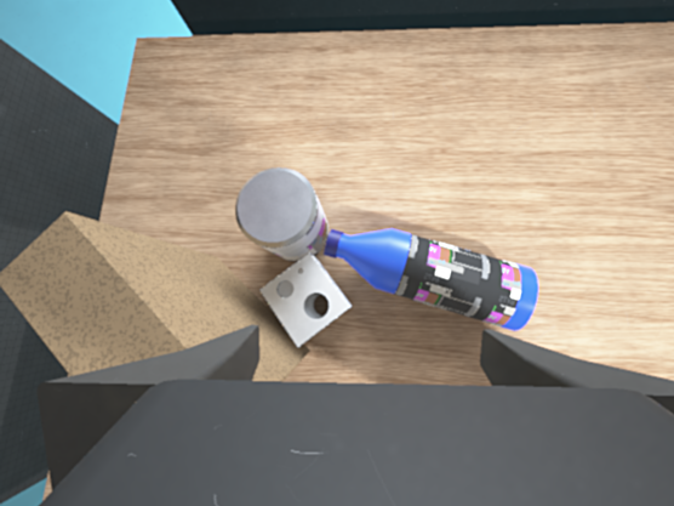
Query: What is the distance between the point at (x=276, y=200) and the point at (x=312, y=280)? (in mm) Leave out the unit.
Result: 85
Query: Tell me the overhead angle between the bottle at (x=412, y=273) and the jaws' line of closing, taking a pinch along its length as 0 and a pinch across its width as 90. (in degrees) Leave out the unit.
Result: 16
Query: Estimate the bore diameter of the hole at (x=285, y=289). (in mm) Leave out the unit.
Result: 17
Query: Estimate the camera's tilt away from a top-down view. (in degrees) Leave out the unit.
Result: 9
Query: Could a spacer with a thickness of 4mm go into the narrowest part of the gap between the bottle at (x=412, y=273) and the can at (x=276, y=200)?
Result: Yep
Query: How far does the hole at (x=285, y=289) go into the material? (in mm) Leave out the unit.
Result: 6
